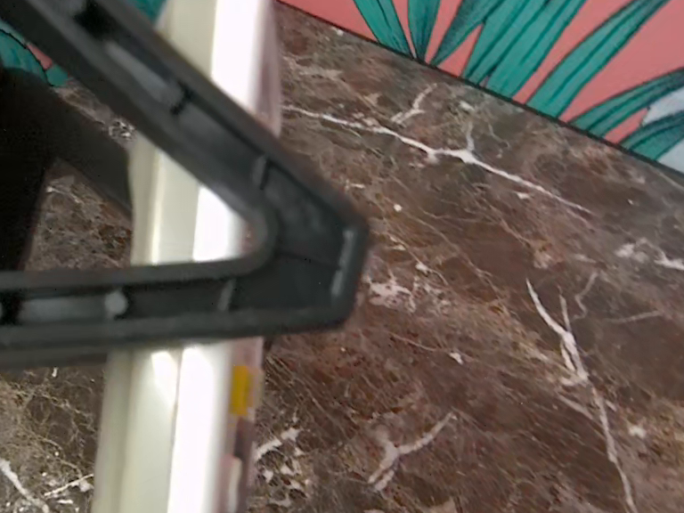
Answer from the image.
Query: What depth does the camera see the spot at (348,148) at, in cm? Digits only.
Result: 56
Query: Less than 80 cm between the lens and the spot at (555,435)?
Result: Yep
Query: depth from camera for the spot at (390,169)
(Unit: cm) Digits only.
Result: 54
